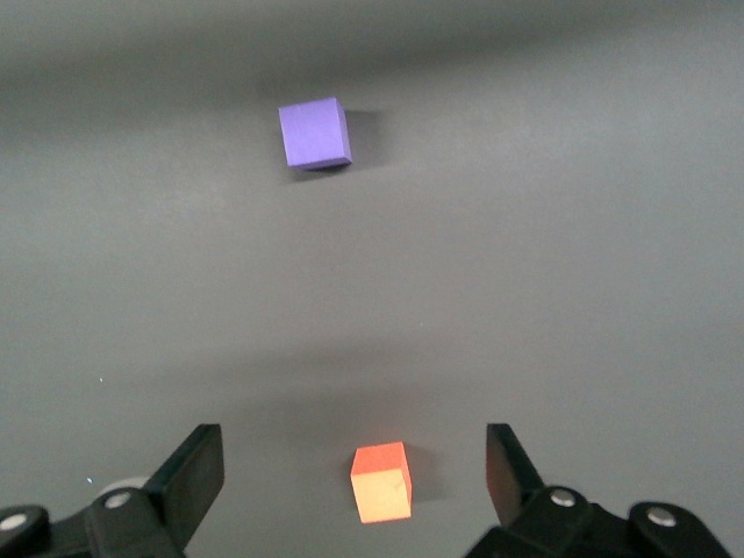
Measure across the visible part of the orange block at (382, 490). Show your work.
True size ~ 8.6 cm
Endpoints: (375, 446), (388, 521)
Size in the image = sqrt((388 - 375)**2 + (521 - 446)**2) = 76 px
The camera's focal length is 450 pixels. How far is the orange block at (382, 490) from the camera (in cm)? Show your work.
Depth = focal length * true size / size in the image = 450 * 8.6 / 76 = 50.9 cm
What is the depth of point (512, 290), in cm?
52.8
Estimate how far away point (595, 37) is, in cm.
47.7
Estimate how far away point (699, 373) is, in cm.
52.4
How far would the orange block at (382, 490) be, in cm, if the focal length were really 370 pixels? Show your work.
Depth = focal length * true size / size in the image = 370 * 8.6 / 76 = 41.9 cm
